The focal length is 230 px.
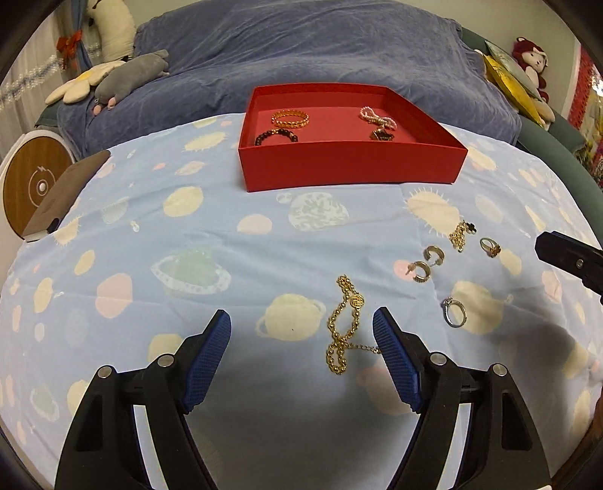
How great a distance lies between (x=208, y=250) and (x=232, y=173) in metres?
0.105

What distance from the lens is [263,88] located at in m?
0.318

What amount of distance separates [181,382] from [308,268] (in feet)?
0.389

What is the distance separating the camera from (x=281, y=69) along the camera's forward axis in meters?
0.626

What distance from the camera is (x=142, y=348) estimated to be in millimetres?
126

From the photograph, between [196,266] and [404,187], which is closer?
[196,266]

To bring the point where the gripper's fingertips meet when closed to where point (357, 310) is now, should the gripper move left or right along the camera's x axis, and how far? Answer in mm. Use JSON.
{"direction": "right", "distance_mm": 36}

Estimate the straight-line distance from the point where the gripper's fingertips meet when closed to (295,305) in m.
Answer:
0.021

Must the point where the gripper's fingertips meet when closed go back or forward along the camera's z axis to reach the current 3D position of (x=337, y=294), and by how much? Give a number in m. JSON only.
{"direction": "forward", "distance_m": 0.025}

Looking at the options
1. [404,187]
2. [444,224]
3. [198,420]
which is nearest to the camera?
[198,420]

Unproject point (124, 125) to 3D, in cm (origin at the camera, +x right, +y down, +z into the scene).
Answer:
(-71.5, -51.4, 62.3)

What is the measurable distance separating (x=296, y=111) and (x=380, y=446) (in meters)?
0.418

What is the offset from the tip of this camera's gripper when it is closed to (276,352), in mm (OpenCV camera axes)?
(-16, 25, 1)

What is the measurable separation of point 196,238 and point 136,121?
87.2 centimetres

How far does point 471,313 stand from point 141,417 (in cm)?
24.8

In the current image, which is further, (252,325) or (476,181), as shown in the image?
(476,181)

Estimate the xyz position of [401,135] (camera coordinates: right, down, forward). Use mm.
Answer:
(150, -179, 299)

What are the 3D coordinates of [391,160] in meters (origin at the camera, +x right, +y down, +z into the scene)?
(0.085, -0.090, 0.202)

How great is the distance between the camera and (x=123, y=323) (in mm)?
136

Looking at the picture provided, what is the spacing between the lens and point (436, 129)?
0.775 ft

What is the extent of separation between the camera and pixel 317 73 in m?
0.624

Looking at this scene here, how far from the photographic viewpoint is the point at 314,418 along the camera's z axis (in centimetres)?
10.7

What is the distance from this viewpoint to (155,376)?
2.33 inches

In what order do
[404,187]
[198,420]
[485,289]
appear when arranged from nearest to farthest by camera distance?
[198,420]
[485,289]
[404,187]

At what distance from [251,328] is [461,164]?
266 mm

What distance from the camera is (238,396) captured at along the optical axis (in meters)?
0.115

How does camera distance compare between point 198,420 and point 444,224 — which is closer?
point 198,420
